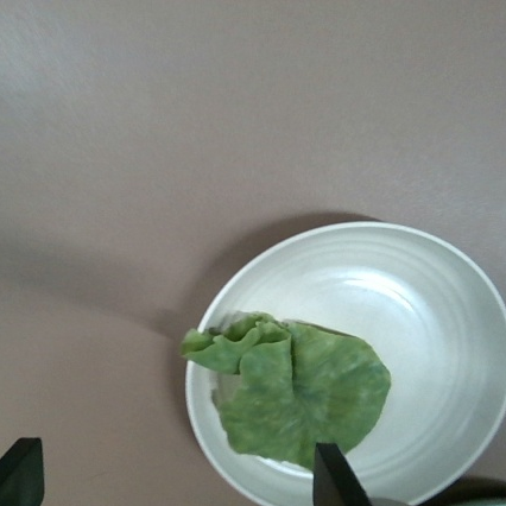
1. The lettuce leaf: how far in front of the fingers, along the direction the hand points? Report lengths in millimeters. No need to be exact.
121
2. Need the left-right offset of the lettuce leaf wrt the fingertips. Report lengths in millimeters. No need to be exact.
right by 77
